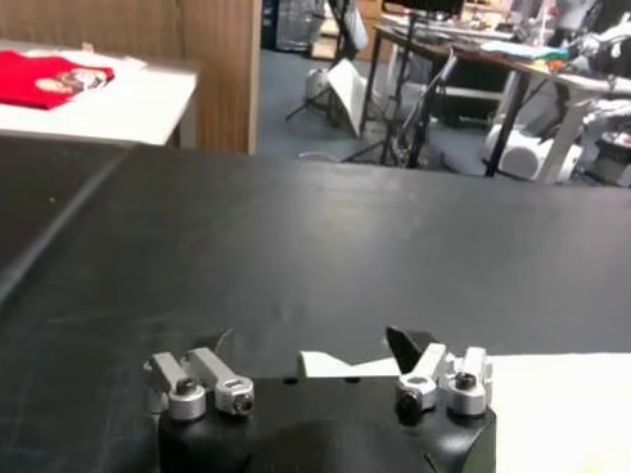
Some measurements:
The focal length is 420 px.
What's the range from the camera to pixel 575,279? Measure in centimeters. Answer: I'd say 40.4 cm.
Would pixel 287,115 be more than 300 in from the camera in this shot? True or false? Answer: false
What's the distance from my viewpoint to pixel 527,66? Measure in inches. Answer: Roughly 64.8 in.
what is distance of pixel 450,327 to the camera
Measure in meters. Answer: It's about 0.323 m away.
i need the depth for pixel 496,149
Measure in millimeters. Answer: Approximately 2434 mm.
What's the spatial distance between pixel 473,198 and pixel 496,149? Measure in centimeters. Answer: About 212.7 cm.
